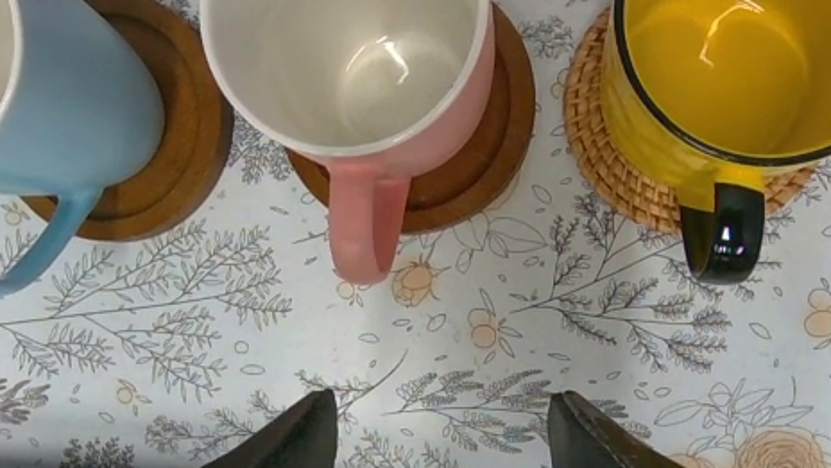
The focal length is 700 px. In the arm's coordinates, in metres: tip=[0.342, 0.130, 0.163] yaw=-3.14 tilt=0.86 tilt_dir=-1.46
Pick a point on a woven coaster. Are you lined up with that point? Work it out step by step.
Woven coaster: at (636, 196)
Spot straight below the gripper: (492, 355)
Gap right in the image ≈ 0.060 m
Gap up in the image ≈ 0.067 m
Image right, in the arm's axes = (cos(yaw), sin(yaw)) = (cos(-3.14), sin(-3.14)) = (-1.000, -0.002)
Image up, in the arm's axes = (-sin(yaw), cos(yaw)) = (0.002, -1.000)
Move = gap right · image right + gap up · image up = 0.060 · (-1.000, -0.002) + 0.067 · (0.002, -1.000) = (-0.060, -0.067) m
Goal = tip + move = (0.342, 0.130) + (-0.060, -0.067) = (0.282, 0.063) m
Length of the move = √((-0.060)² + (-0.067)²) = 0.090 m
Lined up (within 0.02 m)? 0.090 ≥ 0.02, so no
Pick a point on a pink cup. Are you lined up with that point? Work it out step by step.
Pink cup: at (350, 26)
Spot straight below the gripper: (492, 355)
Gap right in the image ≈ -0.053 m
Gap up in the image ≈ 0.130 m
Image right, in the arm's axes = (cos(yaw), sin(yaw)) = (cos(-3.14), sin(-3.14)) = (-1.000, -0.002)
Image up, in the arm's axes = (-sin(yaw), cos(yaw)) = (0.002, -1.000)
Move = gap right · image right + gap up · image up = -0.053 · (-1.000, -0.002) + 0.130 · (0.002, -1.000) = (0.053, -0.130) m
Goal = tip + move = (0.342, 0.130) + (0.053, -0.130) = (0.395, 0.000) m
Length of the move = √(0.053² + (-0.130)²) = 0.140 m
Lined up (within 0.02 m)? 0.140 ≥ 0.02, so no
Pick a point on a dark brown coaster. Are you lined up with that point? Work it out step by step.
Dark brown coaster: at (477, 176)
Spot straight below the gripper: (492, 355)
Gap right in the image ≈ -0.005 m
Gap up in the image ≈ 0.075 m
Image right, in the arm's axes = (cos(yaw), sin(yaw)) = (cos(-3.14), sin(-3.14)) = (-1.000, -0.002)
Image up, in the arm's axes = (-sin(yaw), cos(yaw)) = (0.002, -1.000)
Move = gap right · image right + gap up · image up = -0.005 · (-1.000, -0.002) + 0.075 · (0.002, -1.000) = (0.005, -0.075) m
Goal = tip + move = (0.342, 0.130) + (0.005, -0.075) = (0.347, 0.055) m
Length of the move = √(0.005² + (-0.075)²) = 0.075 m
Lined up (within 0.02 m)? 0.075 ≥ 0.02, so no
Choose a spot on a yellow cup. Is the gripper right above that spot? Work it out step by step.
Yellow cup: at (771, 33)
Spot straight below the gripper: (492, 355)
Gap right in the image ≈ 0.109 m
Gap up in the image ≈ 0.127 m
Image right, in the arm's axes = (cos(yaw), sin(yaw)) = (cos(-3.14), sin(-3.14)) = (-1.000, -0.002)
Image up, in the arm's axes = (-sin(yaw), cos(yaw)) = (0.002, -1.000)
Move = gap right · image right + gap up · image up = 0.109 · (-1.000, -0.002) + 0.127 · (0.002, -1.000) = (-0.109, -0.127) m
Goal = tip + move = (0.342, 0.130) + (-0.109, -0.127) = (0.233, 0.003) m
Length of the move = √((-0.109)² + (-0.127)²) = 0.167 m
Lined up (within 0.02 m)? 0.167 ≥ 0.02, so no
